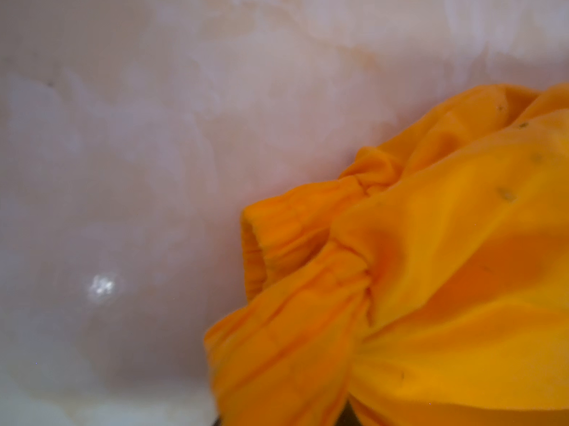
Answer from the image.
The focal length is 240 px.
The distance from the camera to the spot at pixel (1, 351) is 0.07 metres.
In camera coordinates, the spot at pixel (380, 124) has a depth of 0.09 metres.
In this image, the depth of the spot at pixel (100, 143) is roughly 0.07 metres.
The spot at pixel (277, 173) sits 0.09 metres from the camera.
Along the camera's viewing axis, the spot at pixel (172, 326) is 0.09 metres out.
